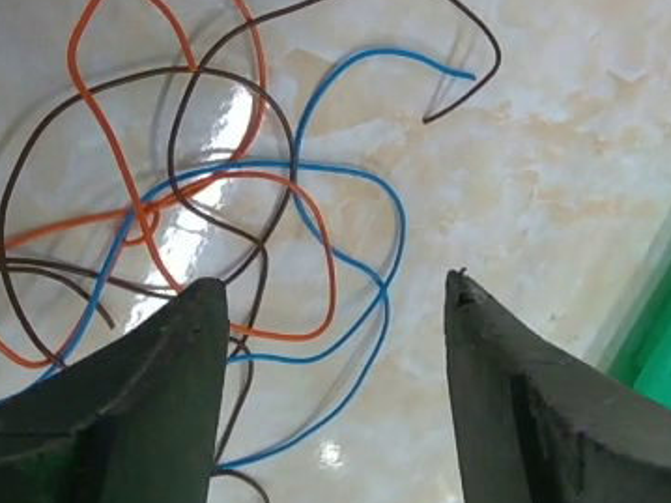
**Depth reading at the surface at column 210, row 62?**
about 22.1cm

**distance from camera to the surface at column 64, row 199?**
about 21.5cm

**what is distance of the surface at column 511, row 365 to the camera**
about 9.8cm

